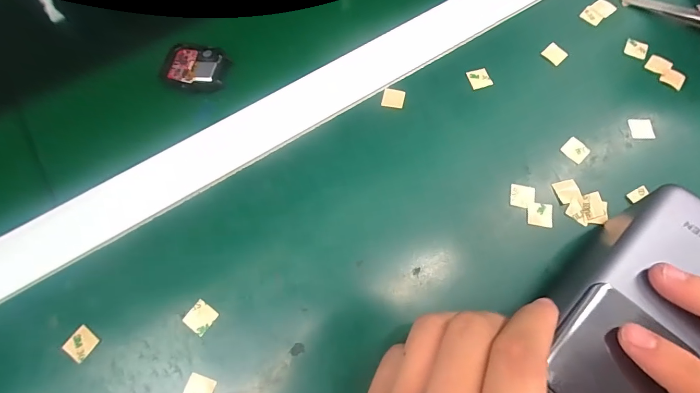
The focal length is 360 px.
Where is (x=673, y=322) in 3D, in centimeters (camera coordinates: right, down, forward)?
(13.9, 5.4, 15.4)

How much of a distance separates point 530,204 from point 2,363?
1.018 feet

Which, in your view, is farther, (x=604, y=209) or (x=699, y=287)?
(x=604, y=209)

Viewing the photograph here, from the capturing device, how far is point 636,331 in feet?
0.470

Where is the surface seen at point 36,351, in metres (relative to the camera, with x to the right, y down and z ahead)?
(-0.173, 0.085, 0.197)

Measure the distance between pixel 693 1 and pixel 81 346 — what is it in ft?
1.641

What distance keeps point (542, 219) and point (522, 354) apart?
116mm

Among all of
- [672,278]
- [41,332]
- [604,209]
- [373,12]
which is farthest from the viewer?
[373,12]

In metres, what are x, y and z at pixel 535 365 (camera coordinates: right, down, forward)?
(0.068, 0.062, 0.130)

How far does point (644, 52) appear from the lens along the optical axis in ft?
0.881

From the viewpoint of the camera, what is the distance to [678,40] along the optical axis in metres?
0.272

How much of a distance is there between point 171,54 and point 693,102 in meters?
0.383

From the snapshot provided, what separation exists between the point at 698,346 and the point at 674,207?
2.56 inches

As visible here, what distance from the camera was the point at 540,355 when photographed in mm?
132

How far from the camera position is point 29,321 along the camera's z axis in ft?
0.641

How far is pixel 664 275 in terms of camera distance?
0.499ft

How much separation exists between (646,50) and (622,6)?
44mm

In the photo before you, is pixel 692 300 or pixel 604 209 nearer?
pixel 692 300

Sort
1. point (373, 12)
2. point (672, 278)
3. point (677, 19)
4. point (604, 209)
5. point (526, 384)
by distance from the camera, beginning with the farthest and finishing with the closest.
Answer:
point (373, 12) > point (677, 19) > point (604, 209) > point (672, 278) > point (526, 384)

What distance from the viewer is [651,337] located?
14.1cm

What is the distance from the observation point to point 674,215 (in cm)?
17.5

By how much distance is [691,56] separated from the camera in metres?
0.270

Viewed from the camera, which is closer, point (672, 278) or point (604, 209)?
point (672, 278)
